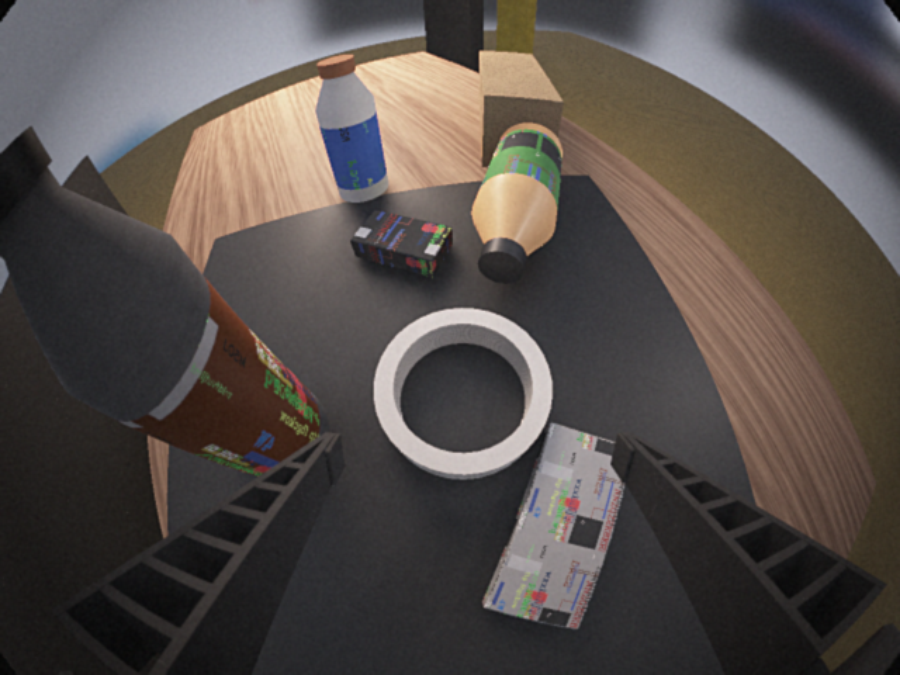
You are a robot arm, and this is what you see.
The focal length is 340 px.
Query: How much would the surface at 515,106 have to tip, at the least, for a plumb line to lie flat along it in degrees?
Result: 0
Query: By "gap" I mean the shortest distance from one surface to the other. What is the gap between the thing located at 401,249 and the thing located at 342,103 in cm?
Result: 4.3
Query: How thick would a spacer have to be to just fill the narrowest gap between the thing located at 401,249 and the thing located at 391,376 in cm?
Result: 4.6
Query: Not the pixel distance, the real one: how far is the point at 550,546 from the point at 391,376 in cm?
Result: 12.5
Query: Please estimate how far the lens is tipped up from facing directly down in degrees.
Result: 30
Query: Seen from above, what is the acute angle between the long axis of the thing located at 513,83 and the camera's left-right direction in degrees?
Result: 87
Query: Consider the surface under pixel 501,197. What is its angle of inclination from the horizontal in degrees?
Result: 36
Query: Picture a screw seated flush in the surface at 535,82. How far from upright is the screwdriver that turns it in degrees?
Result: 0
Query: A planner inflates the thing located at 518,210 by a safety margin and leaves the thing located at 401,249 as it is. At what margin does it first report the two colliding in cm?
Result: 1.7
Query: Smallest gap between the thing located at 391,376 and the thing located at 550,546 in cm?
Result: 0.4
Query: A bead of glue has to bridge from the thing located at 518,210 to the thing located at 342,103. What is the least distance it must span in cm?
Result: 9.8
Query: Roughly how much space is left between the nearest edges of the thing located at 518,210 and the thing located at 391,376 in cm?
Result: 3.0
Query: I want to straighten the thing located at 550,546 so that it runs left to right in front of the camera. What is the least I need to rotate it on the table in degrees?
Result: 68
